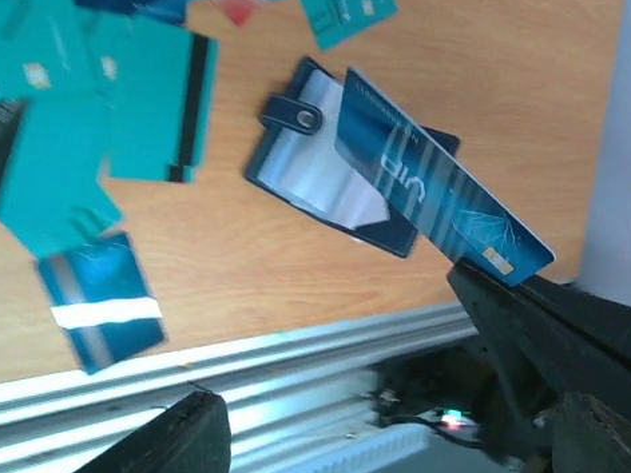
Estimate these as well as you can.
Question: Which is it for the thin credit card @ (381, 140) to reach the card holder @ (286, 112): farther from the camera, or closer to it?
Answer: farther

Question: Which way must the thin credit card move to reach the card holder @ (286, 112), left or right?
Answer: left

